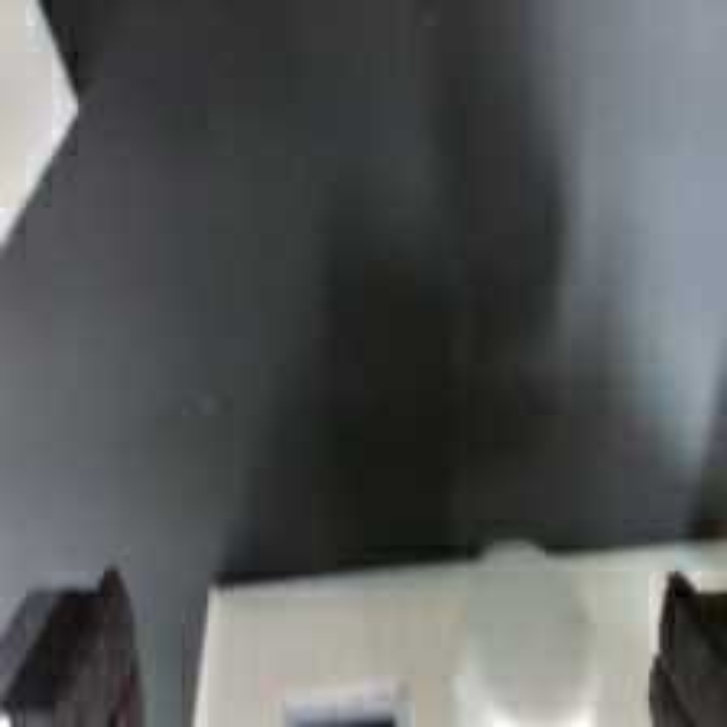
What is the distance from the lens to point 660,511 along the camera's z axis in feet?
0.385

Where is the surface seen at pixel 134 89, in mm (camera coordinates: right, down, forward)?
(-37, -24, 81)

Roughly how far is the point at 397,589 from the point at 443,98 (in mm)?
64

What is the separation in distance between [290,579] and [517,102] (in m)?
0.076

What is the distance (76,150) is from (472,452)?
80 mm

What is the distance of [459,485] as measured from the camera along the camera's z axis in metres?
0.112

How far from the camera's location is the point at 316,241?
0.299 feet

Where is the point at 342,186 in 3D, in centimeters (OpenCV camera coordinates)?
(-0.5, -1.7, 8.8)

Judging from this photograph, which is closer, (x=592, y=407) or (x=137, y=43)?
(x=137, y=43)

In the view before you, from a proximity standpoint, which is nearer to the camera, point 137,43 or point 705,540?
point 137,43

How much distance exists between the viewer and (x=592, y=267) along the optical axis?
0.095 metres

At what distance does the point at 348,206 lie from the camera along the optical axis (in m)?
0.089

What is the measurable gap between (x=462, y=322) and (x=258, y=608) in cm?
5.9

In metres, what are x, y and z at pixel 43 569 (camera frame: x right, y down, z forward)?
(-0.072, 0.027, 0.115)

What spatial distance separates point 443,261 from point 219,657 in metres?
0.067

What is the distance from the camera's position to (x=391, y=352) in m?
0.100

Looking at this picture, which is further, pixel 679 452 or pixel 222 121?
pixel 679 452

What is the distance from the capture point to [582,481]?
113mm

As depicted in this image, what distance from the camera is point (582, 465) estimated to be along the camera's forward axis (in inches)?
4.40

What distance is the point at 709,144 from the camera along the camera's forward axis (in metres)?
0.088
